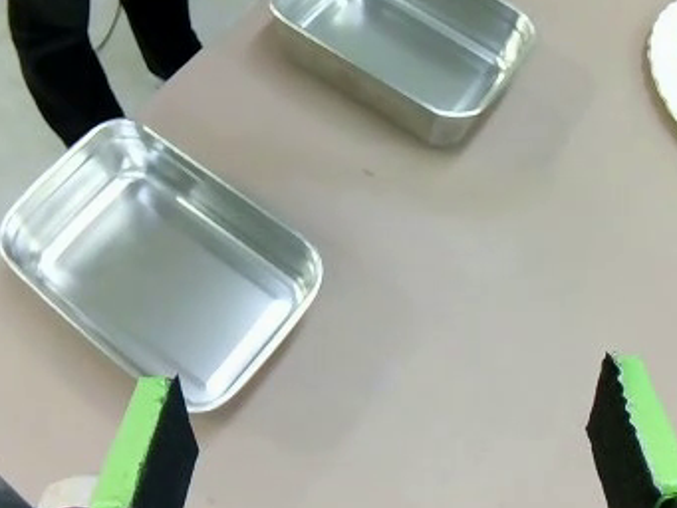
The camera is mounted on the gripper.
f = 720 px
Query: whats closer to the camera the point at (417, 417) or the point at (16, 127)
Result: the point at (417, 417)
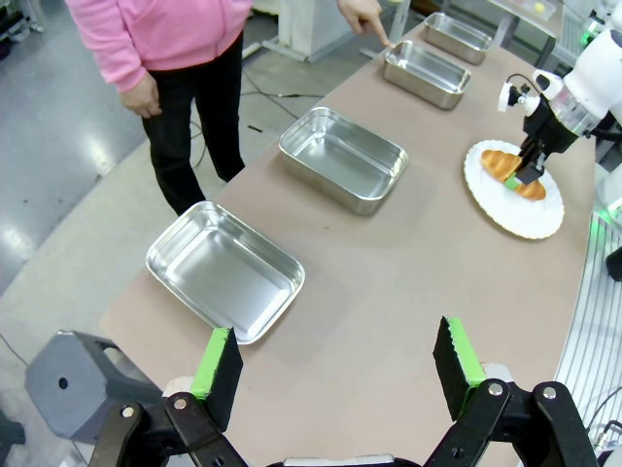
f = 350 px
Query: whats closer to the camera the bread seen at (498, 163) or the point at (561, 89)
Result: the point at (561, 89)
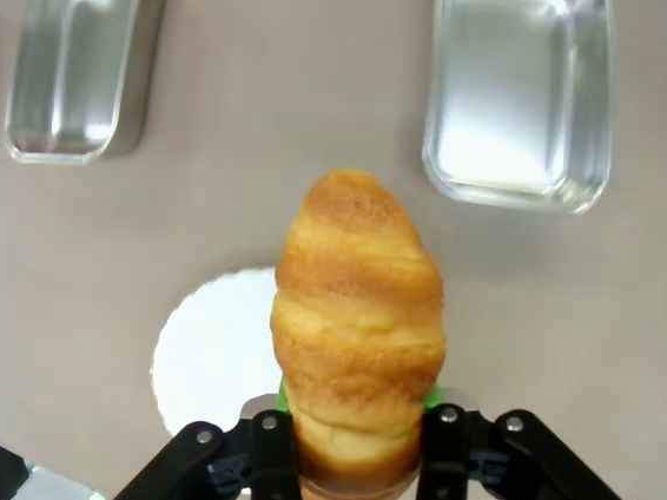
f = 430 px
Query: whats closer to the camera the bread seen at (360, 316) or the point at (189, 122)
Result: the bread seen at (360, 316)
